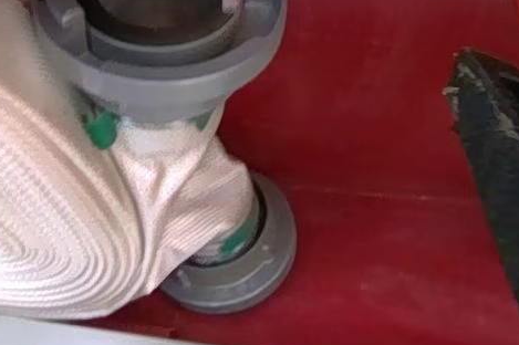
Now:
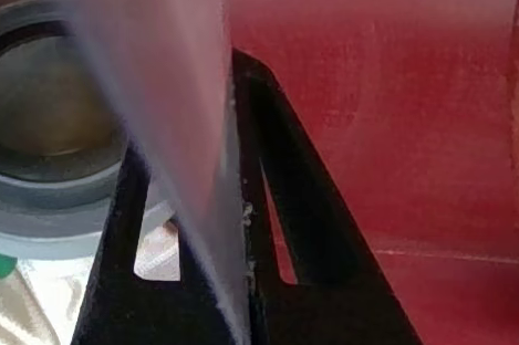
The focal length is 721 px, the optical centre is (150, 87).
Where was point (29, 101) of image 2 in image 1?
out of view
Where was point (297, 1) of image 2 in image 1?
out of view
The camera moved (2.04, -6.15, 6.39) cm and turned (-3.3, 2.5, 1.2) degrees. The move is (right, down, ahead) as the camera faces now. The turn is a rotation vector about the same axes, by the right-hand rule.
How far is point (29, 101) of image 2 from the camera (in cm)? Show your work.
Match in image 1: out of view, so can't triangulate
Estimated depth ≈ 24.4 cm
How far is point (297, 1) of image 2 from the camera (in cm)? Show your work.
Match in image 1: out of view, so can't triangulate
Estimated depth ≈ 27.6 cm
